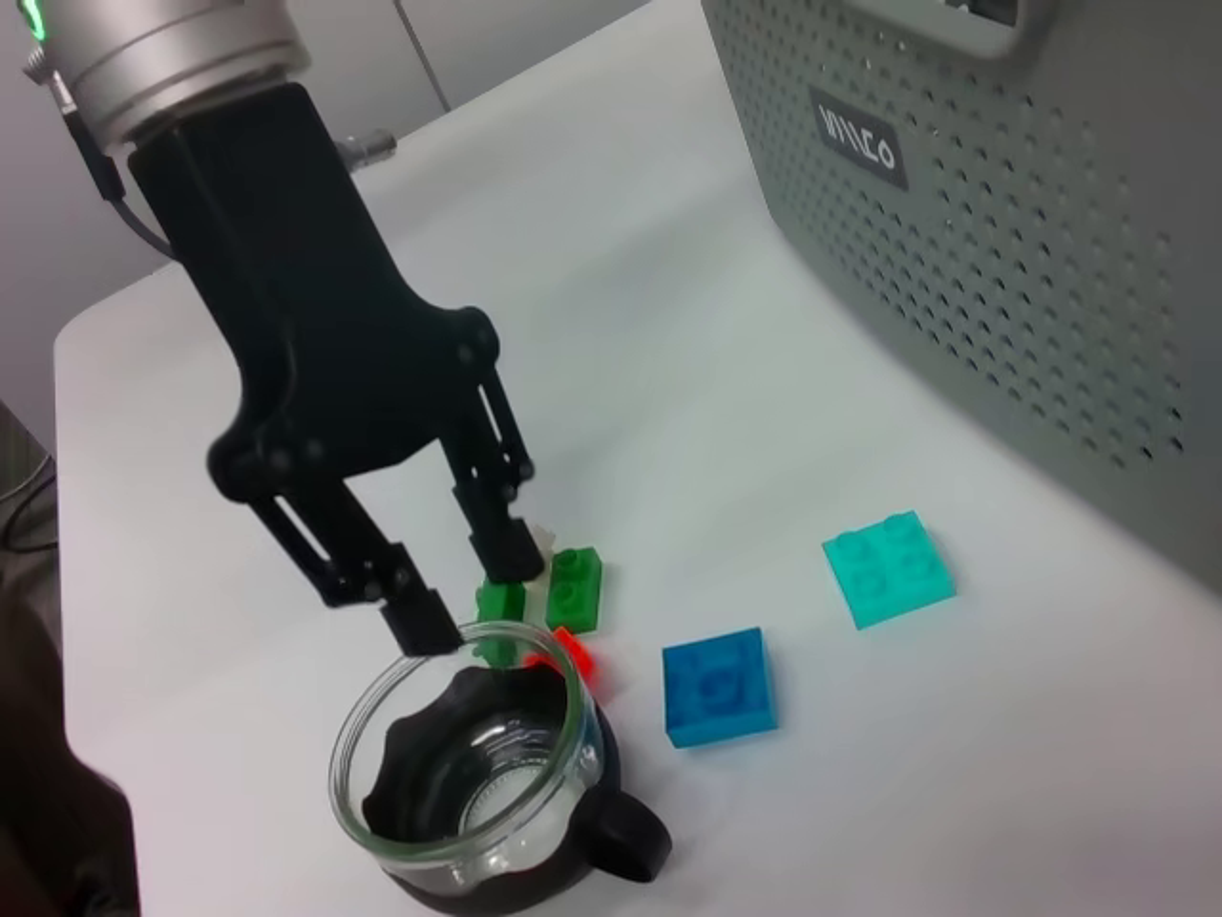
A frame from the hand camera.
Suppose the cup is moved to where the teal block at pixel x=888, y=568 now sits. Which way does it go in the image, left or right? right
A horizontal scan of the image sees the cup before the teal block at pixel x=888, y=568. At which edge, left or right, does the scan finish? right
